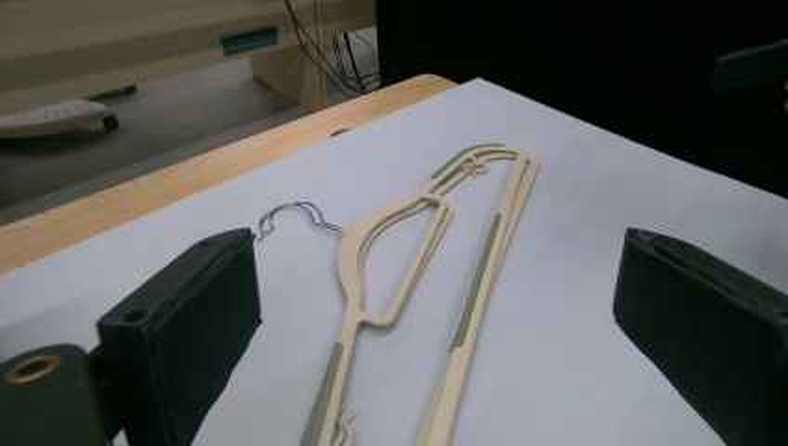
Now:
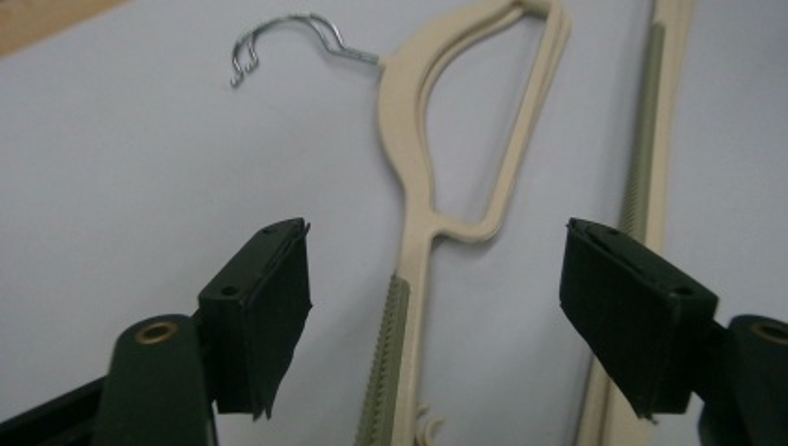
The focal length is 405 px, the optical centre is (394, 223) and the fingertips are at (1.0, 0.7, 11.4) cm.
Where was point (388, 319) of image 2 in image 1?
[330, 362]
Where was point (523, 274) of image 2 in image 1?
[407, 344]
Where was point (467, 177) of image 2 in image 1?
[383, 293]
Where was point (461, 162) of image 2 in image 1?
[381, 285]
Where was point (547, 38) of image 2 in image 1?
[436, 217]
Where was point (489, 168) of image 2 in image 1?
[396, 289]
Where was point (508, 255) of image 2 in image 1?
[401, 335]
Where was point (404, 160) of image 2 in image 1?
[348, 283]
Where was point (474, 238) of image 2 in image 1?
[381, 324]
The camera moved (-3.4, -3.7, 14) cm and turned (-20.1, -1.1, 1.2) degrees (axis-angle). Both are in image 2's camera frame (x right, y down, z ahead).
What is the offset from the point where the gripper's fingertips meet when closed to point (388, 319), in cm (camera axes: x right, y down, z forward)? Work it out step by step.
In image 1: (330, 362)
Lens distortion: small
Corrected for the turn = (330, 362) rotated by (20.1, 1.1, -1.2) degrees = (343, 216)
Disparity in y = 216 - 319 = -103 px
Pixels from centre = 216 - 223 = -7 px
Depth = (focal length * move down - pixels from centre * move ahead) / disparity = (405 * (-3.7) - (-7) * 14) / (-103) = (-1498.5 - (-98)) / (-103) = -1400.5 / (-103) = 13.6 cm
Right of the camera = (x - centre x) * depth / focal length = (388 - 394) * 13.6 / 405 = -0.2 cm
Down from the camera = (y - centre y) * depth / focal length = (319 - 223) * 13.6 / 405 = 3.2 cm
From the fingertips = (right, down, depth) - fingertips = (-0.2, 3.2, 13.6) - (1.0, 0.7, 11.4) = (-1.2, 2.5, 2.2) cm
Between the fingers? no
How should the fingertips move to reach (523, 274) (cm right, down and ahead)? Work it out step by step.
In image 1: (407, 344)
Lens distortion: small
Corrected for the turn = (407, 344) rotated by (20.1, 1.1, -1.2) degrees = (415, 198)
Disparity in x = 415 - 523 = -108 px
Pixels from centre = 415 - 394 = 21 px
Depth = (focal length * move right - pixels from centre * move ahead) / disparity = (405 * (-3.4) - 21 * 14) / (-108) = (-1377 - 294) / (-108) = -1671 / (-108) = 15.5 cm
Right of the camera = (x - centre x) * depth / focal length = (523 - 394) * 15.5 / 405 = 4.9 cm
Down from the camera = (y - centre y) * depth / focal length = (274 - 223) * 15.5 / 405 = 2.0 cm
From the fingertips = (right, down, depth) - fingertips = (4.9, 2.0, 15.5) - (1.0, 0.7, 11.4) = (3.9, 1.3, 4.1) cm
Between the fingers? no
